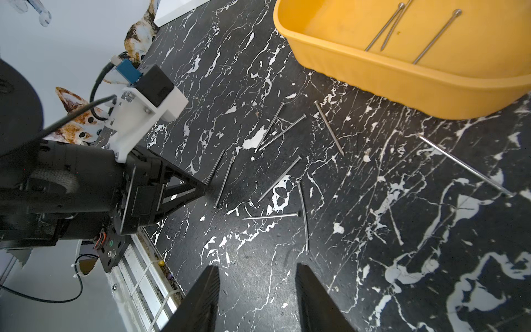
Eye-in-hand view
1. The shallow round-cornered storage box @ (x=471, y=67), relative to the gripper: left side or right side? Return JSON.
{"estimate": "right"}
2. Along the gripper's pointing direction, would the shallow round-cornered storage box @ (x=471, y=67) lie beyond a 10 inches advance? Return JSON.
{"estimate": false}
